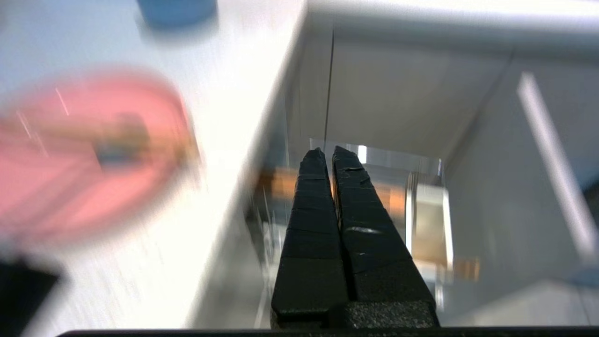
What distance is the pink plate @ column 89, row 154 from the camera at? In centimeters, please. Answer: Approximately 29.8 cm.
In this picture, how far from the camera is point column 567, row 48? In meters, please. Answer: Approximately 0.507 m.
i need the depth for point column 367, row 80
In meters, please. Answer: Approximately 0.630 m.
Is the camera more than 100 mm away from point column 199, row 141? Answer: Yes.
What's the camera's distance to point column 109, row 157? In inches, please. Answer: Approximately 11.6 in.
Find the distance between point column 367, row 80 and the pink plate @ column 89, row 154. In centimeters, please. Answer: Approximately 51.2 cm.
